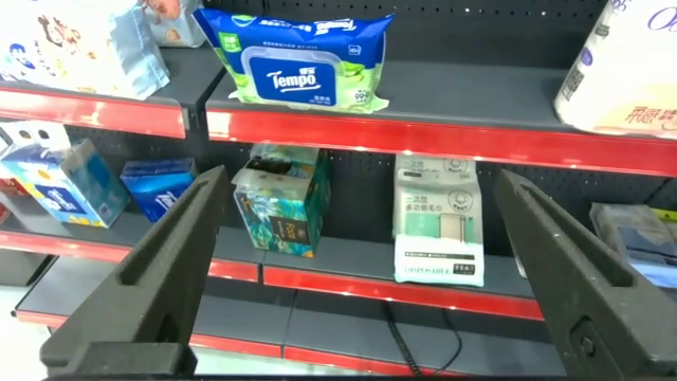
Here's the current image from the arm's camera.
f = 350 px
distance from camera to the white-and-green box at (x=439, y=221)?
approx. 0.672 metres
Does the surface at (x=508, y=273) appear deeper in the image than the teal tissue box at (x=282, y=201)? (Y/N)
Y
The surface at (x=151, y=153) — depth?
approx. 0.784 metres
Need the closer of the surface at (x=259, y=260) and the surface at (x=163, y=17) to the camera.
the surface at (x=163, y=17)
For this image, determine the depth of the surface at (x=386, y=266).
approx. 0.692 metres
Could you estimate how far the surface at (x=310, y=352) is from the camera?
approx. 0.919 metres
